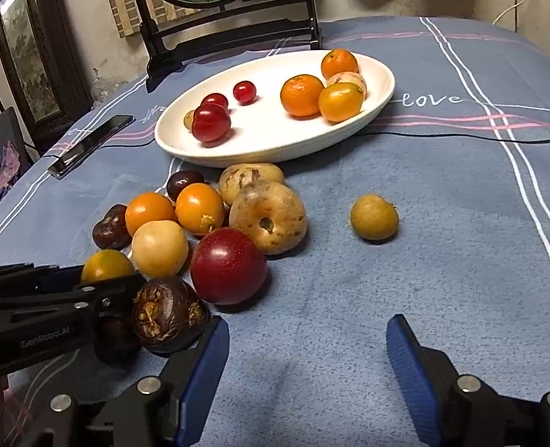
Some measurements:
(1) Tell me the distance from the camera to the spot at x=99, y=40.
Solution: 50.5 inches
(2) Estimate, in the real 3D scene, the distance from the spot at x=305, y=66 to the spot at x=333, y=179.
Solution: 9.2 inches
(3) Is it the case that the spot at x=305, y=66 is closer to the camera than the spot at x=67, y=214?
Solution: no
(4) Give the depth of the spot at x=63, y=215 relative to the camera.
Solution: 12.3 inches
